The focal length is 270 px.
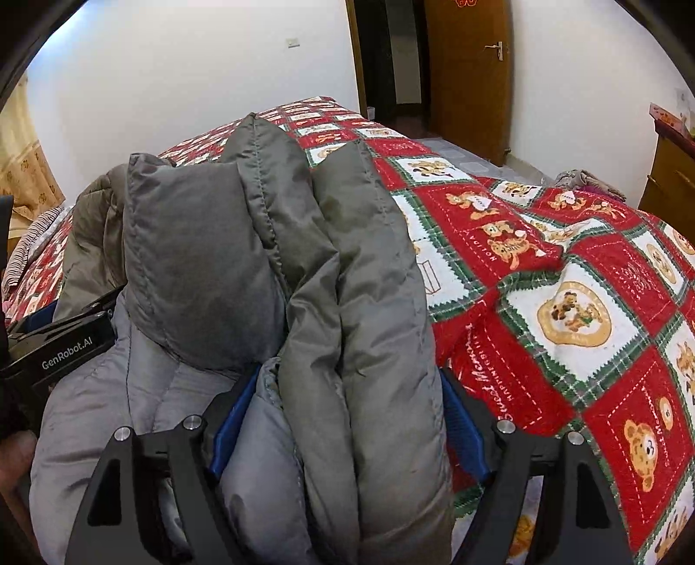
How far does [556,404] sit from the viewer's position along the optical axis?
0.087 m

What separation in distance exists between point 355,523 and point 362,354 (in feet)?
0.200

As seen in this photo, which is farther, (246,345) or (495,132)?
(495,132)

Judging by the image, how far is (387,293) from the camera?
10.4 cm

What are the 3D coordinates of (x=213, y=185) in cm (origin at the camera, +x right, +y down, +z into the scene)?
(-5.8, -4.8, 9.5)

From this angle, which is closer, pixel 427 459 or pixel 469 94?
pixel 427 459

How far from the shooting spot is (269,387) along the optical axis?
96 mm

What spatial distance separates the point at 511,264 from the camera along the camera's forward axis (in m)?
0.155

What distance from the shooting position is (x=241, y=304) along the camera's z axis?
10.3cm

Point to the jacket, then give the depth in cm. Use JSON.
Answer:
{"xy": [348, 304], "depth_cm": 10.6}

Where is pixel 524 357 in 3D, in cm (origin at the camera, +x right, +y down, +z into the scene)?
(8.7, 2.9, 11.1)

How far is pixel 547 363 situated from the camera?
10.3 cm

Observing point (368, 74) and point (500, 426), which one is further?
point (368, 74)

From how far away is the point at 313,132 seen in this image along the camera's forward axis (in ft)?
1.378

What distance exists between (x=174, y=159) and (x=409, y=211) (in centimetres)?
80.8

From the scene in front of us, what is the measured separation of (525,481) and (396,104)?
404.0 cm

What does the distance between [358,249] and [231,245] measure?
5.4cm

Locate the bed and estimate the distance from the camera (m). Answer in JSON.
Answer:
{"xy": [565, 313], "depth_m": 0.114}

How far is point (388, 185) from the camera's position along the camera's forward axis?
243 millimetres
